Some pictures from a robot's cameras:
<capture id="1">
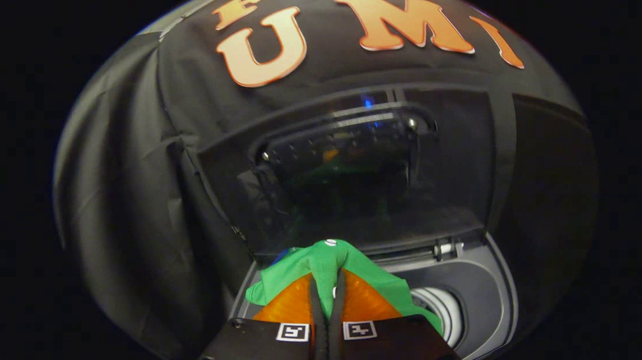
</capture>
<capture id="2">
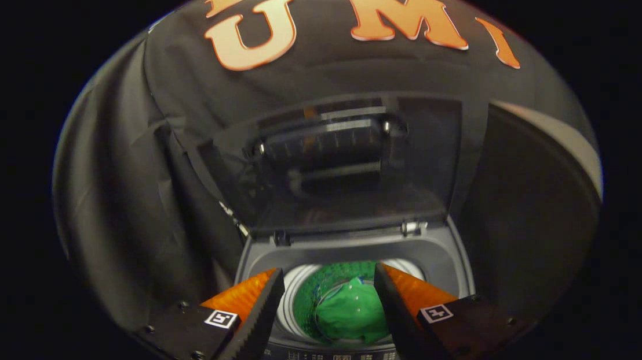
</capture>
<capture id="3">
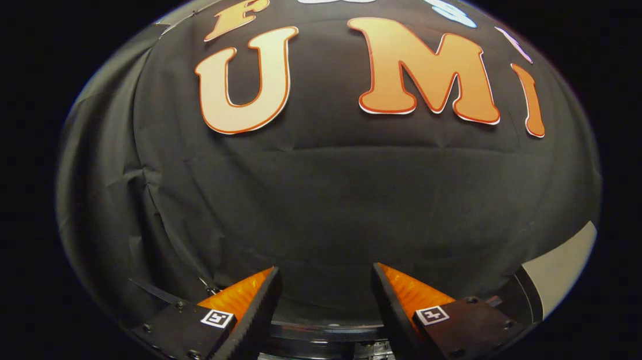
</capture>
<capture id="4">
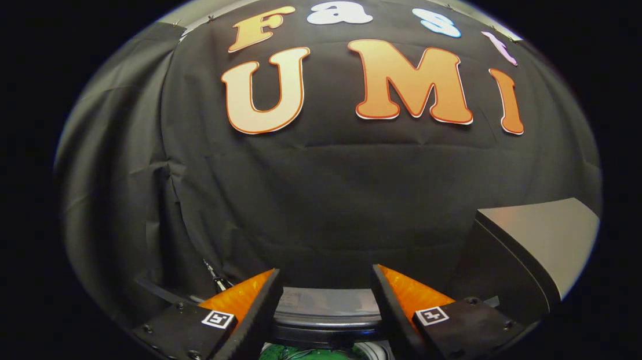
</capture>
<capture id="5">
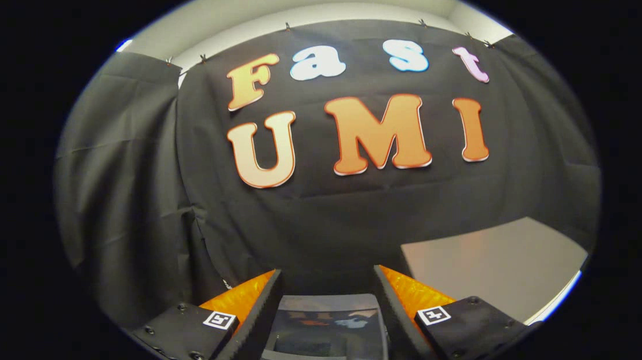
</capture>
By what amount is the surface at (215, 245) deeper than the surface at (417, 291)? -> Approximately 667 millimeters
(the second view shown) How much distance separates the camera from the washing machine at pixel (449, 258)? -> Approximately 234 millimeters
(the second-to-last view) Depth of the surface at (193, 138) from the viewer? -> Approximately 585 millimeters
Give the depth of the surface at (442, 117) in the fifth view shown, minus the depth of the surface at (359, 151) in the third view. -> 190 millimeters
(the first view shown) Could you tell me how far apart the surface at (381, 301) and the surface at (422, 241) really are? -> Approximately 195 millimeters
